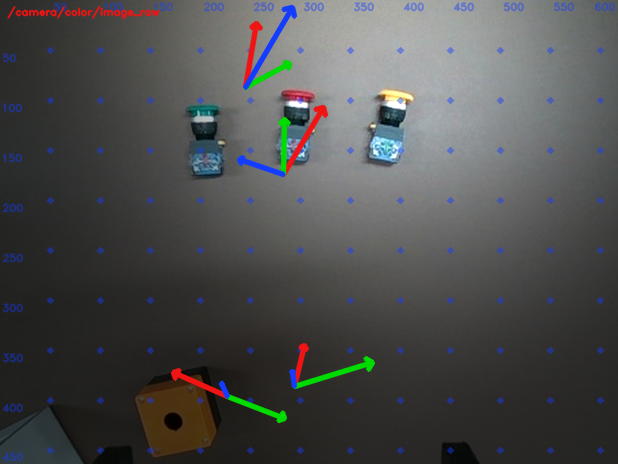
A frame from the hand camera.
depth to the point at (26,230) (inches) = 25.4
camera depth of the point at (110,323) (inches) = 25.6
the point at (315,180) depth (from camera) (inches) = 24.6
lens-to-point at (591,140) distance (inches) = 23.9
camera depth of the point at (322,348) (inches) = 25.3
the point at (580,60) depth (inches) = 23.6
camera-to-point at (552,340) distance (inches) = 24.8
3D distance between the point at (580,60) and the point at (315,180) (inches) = 13.1
